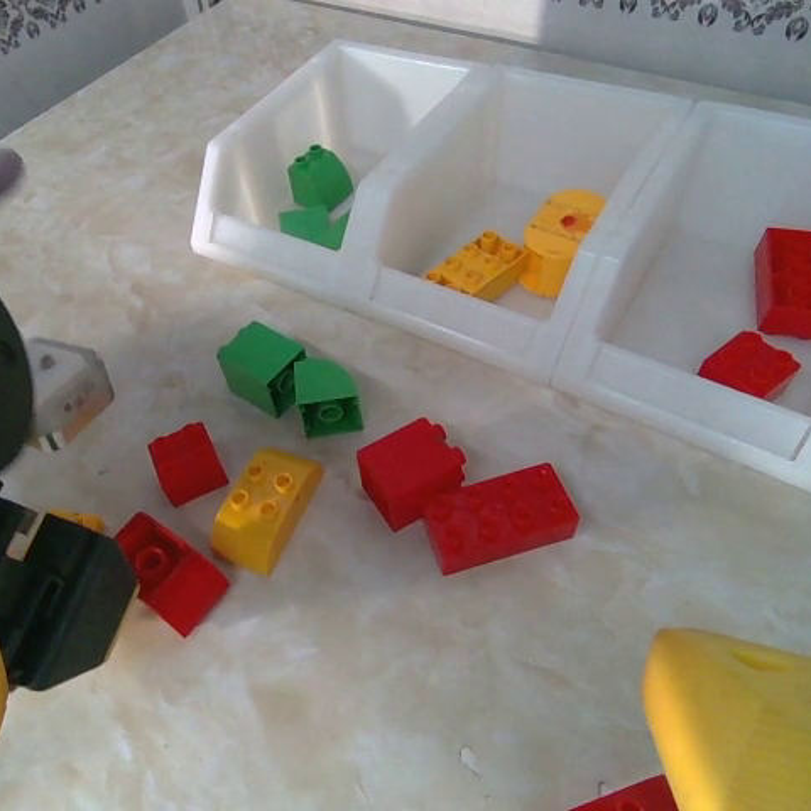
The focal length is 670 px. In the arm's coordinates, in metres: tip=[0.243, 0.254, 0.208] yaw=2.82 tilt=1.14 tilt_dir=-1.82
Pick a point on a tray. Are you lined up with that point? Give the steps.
Tray: at (455, 308)
Where the gripper would land if it went straight down: below the image
Offset right in the image ≈ 0.048 m
Offset up in the image ≈ 0.226 m
Image right, in the arm's axes = (cos(yaw), sin(yaw)) = (cos(2.82), sin(2.82)) = (-0.949, 0.316)
Image up, in the arm's axes = (-sin(yaw), cos(yaw)) = (-0.316, -0.949)
Move = offset right * image right + offset up * image up = 0.048 * (-0.949, 0.316) + 0.226 * (-0.316, -0.949) = (-0.117, -0.199) m
Target = tip + move = (0.243, 0.254) + (-0.117, -0.199) = (0.126, 0.055) m
Distance to move = sqrt((-0.117)^2 + (-0.199)^2) = 0.231 m
Lined up (within 0.02 m)? 0.231 >= 0.02, so no
